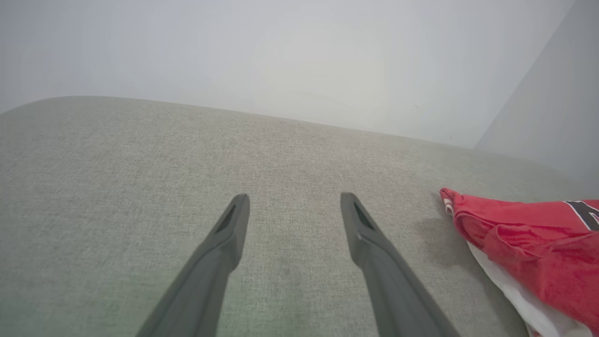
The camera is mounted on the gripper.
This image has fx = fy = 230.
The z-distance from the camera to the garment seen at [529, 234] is 16.8 centimeters.
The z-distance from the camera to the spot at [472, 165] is 37.0 centimeters.
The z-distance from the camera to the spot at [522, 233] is 16.8 centimeters.
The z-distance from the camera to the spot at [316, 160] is 28.2 centimeters.
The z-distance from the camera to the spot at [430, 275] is 18.3 centimeters.
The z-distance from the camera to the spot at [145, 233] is 16.8 centimeters.
